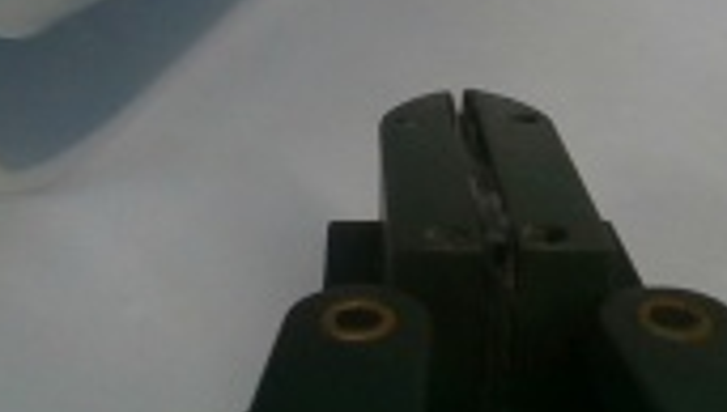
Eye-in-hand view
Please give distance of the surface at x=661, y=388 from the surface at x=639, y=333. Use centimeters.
0.7 centimeters
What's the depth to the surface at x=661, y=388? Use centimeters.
6.6 centimeters
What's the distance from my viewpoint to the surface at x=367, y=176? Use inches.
6.1 inches
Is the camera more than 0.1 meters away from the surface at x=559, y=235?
no
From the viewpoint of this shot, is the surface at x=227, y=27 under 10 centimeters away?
no
